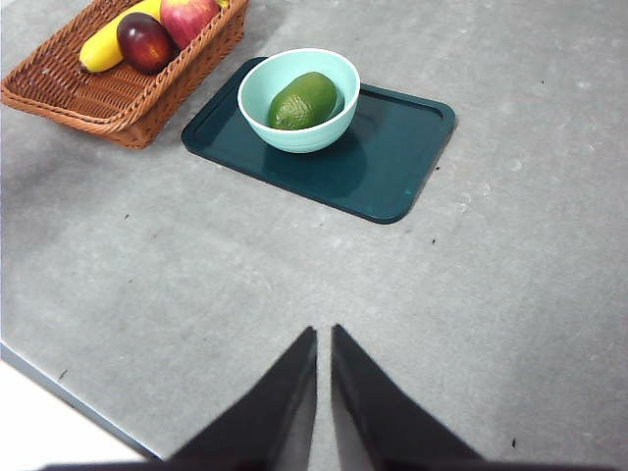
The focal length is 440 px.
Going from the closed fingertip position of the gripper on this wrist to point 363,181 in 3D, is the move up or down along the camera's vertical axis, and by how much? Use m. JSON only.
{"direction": "up", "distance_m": 0.082}

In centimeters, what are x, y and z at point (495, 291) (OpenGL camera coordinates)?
(14.0, -4.7, -36.0)

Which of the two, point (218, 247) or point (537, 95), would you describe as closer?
point (218, 247)

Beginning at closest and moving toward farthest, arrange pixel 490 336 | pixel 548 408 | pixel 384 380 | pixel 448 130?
pixel 384 380 < pixel 548 408 < pixel 490 336 < pixel 448 130

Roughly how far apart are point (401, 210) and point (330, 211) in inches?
2.66

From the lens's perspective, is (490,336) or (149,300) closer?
(490,336)

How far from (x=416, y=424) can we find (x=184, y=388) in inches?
12.20

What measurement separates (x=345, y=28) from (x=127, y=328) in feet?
1.45

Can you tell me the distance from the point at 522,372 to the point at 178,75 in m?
0.43

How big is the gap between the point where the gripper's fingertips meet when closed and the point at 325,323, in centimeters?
24.1

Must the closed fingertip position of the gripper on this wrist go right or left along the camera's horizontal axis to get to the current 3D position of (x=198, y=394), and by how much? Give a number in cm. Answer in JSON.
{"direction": "left", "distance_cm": 9.6}

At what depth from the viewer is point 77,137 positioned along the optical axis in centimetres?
51.6

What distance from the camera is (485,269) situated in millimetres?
371

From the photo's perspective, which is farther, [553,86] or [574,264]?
[553,86]

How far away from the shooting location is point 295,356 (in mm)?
101

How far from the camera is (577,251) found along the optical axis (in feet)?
1.22

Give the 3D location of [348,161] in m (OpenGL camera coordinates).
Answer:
(0.027, 0.074, -0.448)

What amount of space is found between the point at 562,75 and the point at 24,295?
0.59 meters

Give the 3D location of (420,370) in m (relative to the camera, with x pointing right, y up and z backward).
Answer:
(0.074, -0.102, -0.333)

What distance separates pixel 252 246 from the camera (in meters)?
0.41

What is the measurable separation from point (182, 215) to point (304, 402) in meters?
0.37

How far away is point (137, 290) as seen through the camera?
39.6cm

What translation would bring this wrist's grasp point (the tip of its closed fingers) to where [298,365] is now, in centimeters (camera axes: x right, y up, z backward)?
(-0.6, 0.1, 2.6)

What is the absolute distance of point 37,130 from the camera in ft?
1.74

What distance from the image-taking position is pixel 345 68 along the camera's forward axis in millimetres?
439

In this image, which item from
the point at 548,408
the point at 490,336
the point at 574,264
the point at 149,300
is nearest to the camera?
the point at 548,408

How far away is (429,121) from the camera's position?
1.524 ft
